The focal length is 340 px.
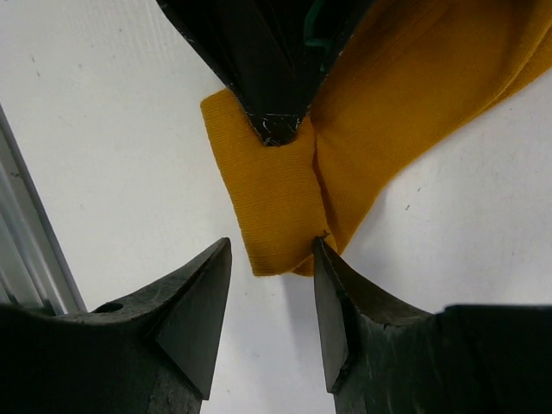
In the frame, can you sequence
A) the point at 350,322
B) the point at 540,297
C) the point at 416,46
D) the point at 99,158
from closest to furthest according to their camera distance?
1. the point at 350,322
2. the point at 416,46
3. the point at 540,297
4. the point at 99,158

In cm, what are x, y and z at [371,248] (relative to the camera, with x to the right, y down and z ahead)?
(4.6, 2.3, 17.7)

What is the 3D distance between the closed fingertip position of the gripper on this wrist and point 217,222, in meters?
0.053

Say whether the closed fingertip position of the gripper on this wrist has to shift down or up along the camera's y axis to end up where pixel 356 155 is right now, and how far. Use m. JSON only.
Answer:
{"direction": "up", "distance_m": 0.041}

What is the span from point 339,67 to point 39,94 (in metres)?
0.165

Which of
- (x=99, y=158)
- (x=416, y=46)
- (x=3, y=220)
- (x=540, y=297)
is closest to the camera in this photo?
(x=416, y=46)

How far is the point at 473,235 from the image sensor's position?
16.4cm

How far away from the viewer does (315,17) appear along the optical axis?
0.321 feet

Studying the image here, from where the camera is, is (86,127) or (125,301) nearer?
(125,301)

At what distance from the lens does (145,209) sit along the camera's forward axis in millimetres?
198

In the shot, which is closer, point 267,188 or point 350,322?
point 350,322

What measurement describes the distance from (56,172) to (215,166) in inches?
4.05

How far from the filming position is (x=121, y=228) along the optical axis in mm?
206

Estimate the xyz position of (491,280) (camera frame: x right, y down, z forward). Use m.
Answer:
(0.105, 0.038, 0.170)

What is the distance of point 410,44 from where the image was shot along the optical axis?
0.139 meters

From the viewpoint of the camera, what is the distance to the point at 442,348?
0.114ft

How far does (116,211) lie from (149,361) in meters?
0.160

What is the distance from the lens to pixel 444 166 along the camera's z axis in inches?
6.14

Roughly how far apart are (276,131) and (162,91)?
2.89 inches

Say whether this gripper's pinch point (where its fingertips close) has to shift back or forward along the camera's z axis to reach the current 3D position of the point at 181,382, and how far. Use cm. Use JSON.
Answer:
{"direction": "back", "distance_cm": 6.8}

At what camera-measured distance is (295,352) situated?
21.1cm

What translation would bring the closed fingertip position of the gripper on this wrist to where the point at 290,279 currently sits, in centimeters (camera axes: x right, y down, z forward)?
(0.9, 2.4, 4.5)

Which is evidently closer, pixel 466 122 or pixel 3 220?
pixel 466 122

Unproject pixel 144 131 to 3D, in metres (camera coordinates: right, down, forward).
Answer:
(-0.074, -0.040, 0.181)

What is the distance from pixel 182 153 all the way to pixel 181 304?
11.6 centimetres

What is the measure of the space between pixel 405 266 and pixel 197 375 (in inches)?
4.77

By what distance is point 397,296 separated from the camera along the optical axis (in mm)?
184
